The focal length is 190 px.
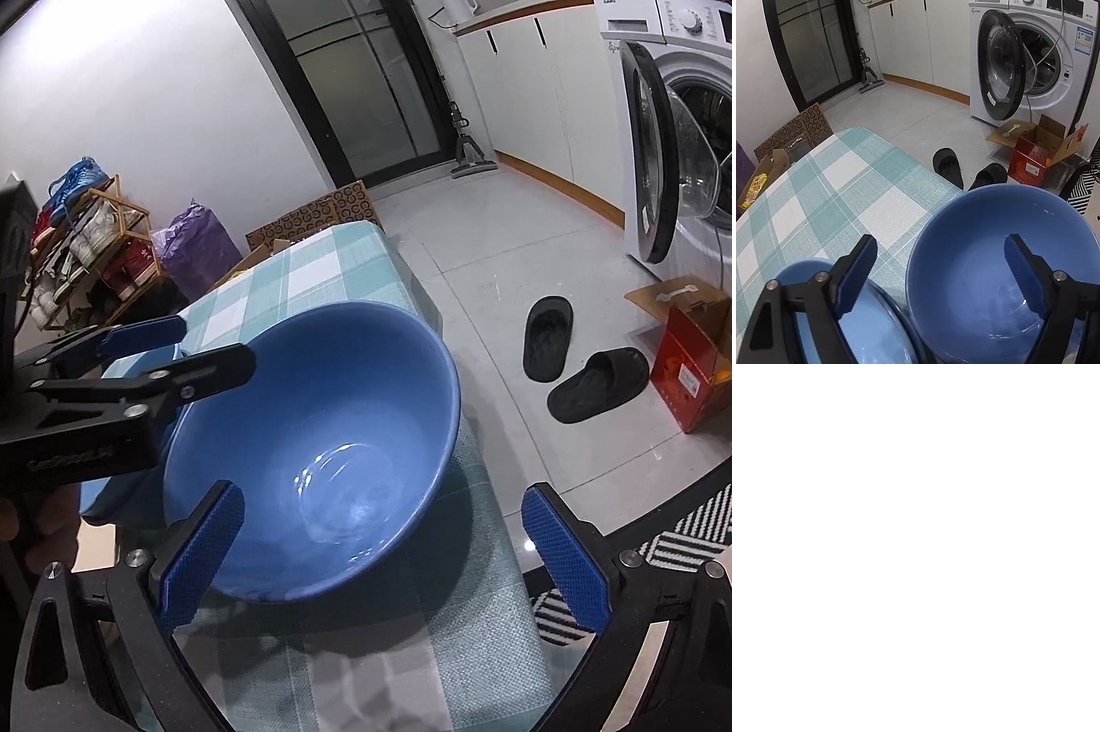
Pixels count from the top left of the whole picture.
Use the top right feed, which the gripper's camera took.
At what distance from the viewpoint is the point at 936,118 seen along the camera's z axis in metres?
1.203

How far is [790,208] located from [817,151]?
156mm

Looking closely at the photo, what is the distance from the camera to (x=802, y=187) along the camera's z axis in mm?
343

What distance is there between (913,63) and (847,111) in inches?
26.73

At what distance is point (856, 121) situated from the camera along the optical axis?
1365 millimetres

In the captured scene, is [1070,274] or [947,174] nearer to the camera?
[1070,274]

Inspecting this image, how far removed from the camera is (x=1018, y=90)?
0.484m

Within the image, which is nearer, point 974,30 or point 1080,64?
point 1080,64

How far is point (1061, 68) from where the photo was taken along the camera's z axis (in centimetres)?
53.1

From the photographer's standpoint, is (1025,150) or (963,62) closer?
(1025,150)

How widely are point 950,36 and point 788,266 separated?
1291mm

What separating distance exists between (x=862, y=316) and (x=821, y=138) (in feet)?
3.621

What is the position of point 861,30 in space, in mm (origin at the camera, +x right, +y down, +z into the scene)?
(-579, -1415, 1344)

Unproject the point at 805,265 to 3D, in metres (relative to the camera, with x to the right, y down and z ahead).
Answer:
(-0.101, 0.072, 0.137)

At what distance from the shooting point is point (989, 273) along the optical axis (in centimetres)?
18.4

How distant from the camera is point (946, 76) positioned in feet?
3.941

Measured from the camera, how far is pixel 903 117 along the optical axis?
1.279 metres
